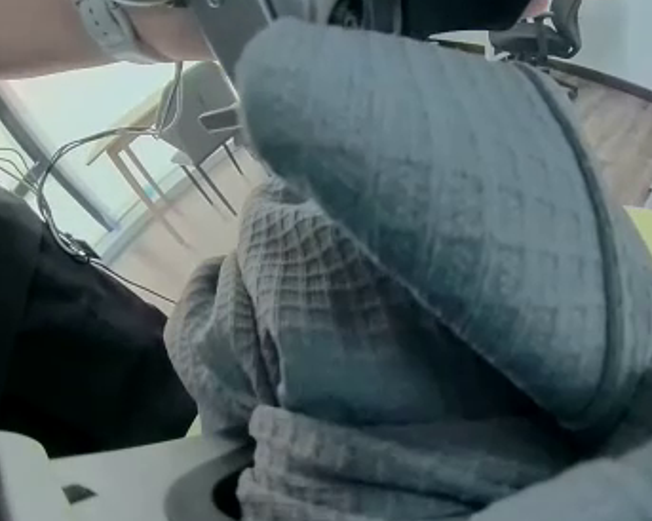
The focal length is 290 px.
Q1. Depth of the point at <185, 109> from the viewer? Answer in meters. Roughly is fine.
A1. 1.4

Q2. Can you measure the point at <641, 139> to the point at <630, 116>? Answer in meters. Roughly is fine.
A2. 0.3

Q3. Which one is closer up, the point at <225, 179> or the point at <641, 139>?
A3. point at <641, 139>

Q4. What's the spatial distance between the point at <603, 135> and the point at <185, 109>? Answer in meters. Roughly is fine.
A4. 2.3

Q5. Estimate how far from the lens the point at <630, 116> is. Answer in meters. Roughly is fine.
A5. 1.1

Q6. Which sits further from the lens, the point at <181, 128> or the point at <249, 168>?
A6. point at <249, 168>

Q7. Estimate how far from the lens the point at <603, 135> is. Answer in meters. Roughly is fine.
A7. 1.1

